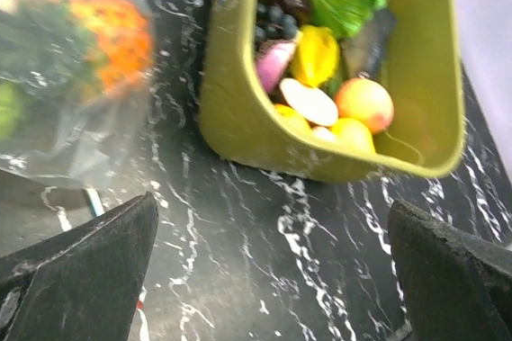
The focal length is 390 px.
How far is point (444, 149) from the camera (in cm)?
42.8
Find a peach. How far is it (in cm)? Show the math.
Position in the image: (362, 99)
Opposite edges: (338, 90), (392, 117)
Size in the image = √((392 − 338)² + (117 − 90)²) = 60 px
Physical size ≈ 7.5 cm
Distance = focal length × physical size ÷ size in the image = 390 × 7.5 ÷ 60 = 48.8 cm
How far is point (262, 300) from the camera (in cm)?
44.2
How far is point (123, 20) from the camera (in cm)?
32.2
